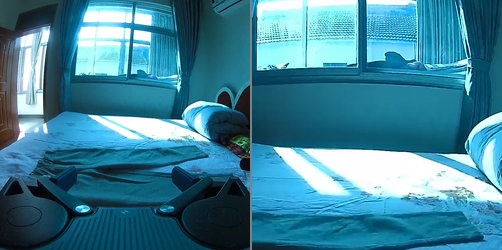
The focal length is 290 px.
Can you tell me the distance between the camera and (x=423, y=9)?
8.616ft

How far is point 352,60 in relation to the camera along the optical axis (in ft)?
7.227

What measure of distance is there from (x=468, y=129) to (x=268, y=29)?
1.700 meters

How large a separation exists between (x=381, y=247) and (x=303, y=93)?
1589 mm

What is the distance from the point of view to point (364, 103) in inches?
79.88

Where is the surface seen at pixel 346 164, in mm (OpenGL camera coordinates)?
(-131, -171, -1257)

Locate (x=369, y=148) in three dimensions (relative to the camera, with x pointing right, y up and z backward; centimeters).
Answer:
(-4.9, -16.5, -202.9)

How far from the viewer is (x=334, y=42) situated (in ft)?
7.296

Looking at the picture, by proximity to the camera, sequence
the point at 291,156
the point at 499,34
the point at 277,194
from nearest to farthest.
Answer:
the point at 277,194 < the point at 291,156 < the point at 499,34

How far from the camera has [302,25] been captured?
7.228ft

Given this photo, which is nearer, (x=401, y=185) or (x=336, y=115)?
(x=401, y=185)

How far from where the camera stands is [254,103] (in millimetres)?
1997

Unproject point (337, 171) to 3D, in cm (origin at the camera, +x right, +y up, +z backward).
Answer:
(-15.7, -18.4, -114.1)

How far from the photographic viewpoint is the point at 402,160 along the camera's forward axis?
136.3 cm

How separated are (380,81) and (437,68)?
57.5 cm

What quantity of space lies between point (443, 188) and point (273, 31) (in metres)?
1.859

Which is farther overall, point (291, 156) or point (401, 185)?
point (291, 156)

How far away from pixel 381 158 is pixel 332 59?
1140mm

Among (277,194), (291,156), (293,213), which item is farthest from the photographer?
(291,156)

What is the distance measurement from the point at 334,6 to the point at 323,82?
682 mm

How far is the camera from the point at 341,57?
7.330 ft

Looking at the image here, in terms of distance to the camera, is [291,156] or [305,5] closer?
[291,156]

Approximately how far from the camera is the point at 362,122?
202.5 centimetres
